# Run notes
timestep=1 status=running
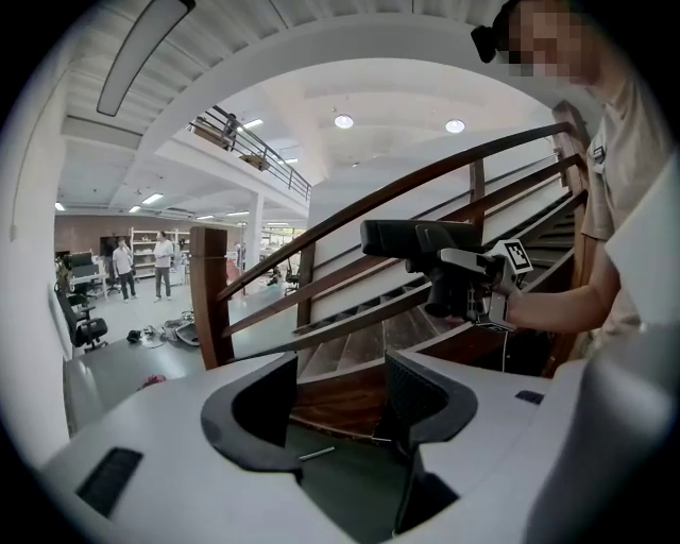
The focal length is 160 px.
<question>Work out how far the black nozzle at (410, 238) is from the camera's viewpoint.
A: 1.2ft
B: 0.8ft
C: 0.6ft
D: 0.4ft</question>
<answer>B</answer>
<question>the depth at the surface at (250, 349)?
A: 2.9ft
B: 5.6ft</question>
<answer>B</answer>
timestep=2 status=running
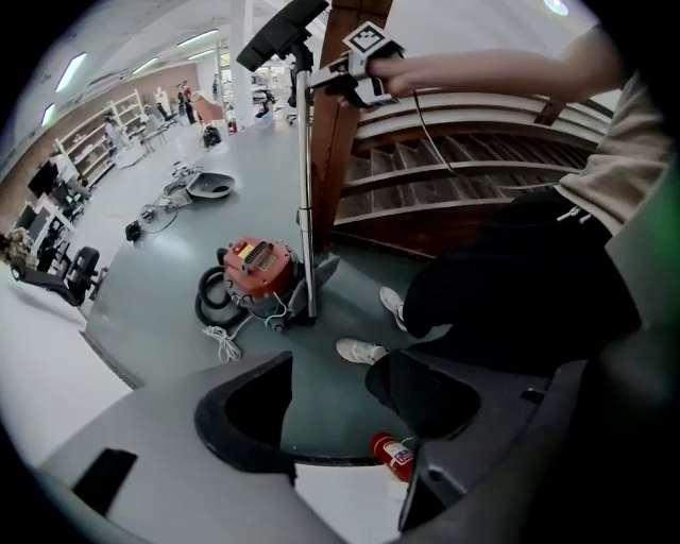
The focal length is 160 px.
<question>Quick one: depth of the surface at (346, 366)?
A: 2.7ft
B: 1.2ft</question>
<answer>A</answer>
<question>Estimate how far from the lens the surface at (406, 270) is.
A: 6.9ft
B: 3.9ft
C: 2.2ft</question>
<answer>B</answer>
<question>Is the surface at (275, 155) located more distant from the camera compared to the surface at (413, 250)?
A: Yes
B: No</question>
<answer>A</answer>
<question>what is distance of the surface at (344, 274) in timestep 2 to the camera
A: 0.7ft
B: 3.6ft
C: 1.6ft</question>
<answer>B</answer>
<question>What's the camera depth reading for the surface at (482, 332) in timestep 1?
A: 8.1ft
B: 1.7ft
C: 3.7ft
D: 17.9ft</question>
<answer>B</answer>
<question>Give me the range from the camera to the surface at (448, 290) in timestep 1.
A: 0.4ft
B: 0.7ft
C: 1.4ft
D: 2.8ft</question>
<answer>B</answer>
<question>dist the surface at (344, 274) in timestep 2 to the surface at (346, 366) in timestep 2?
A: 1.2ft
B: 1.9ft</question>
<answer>B</answer>
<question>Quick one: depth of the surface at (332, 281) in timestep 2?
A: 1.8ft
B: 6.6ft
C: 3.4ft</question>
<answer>C</answer>
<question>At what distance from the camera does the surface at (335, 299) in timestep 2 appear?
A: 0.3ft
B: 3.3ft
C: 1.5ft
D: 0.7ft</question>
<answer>B</answer>
